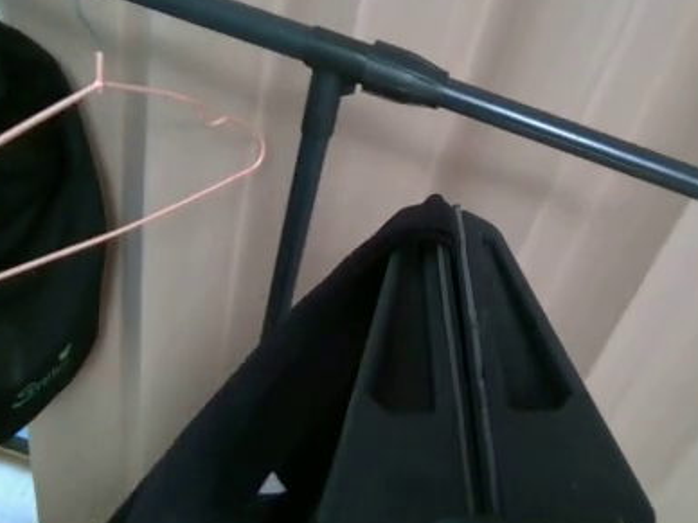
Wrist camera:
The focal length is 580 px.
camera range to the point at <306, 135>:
414 mm
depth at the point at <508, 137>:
623 mm
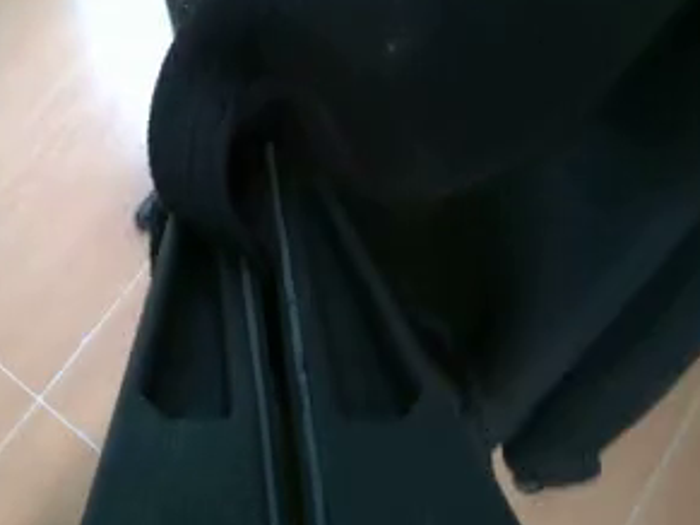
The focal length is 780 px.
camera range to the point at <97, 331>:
1344 mm
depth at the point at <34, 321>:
1351 mm
